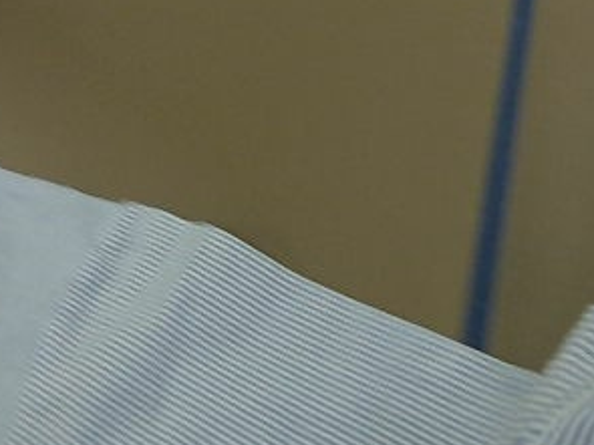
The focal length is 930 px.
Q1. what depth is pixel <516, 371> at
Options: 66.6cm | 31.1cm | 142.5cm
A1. 31.1cm

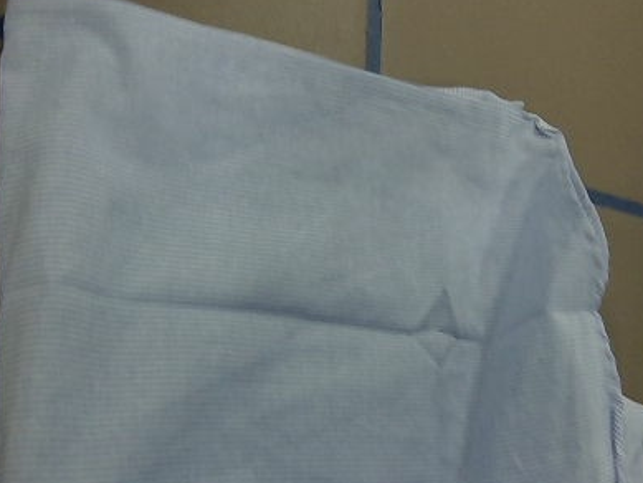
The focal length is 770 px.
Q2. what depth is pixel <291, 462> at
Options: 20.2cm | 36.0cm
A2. 36.0cm

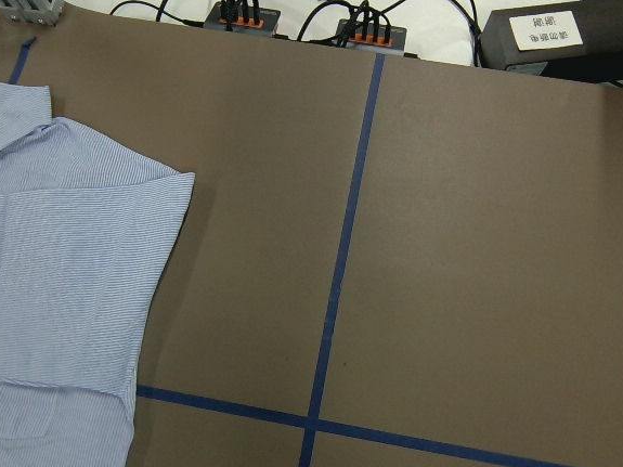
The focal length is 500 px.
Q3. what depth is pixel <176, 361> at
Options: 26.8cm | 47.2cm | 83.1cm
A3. 47.2cm

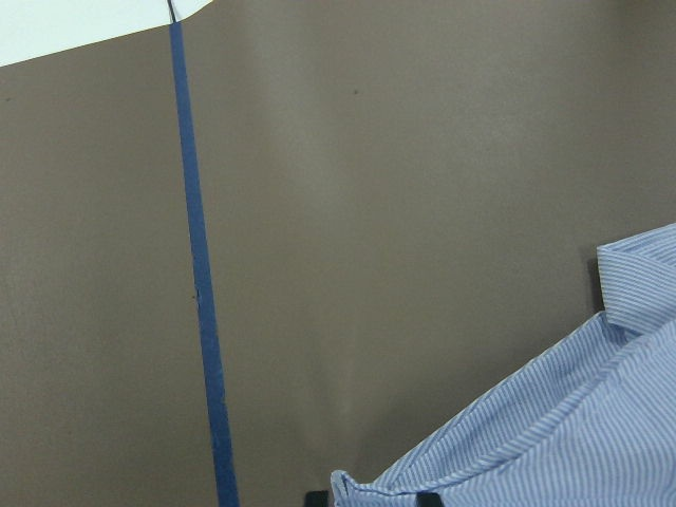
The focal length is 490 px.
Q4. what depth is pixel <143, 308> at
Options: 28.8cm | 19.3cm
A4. 28.8cm

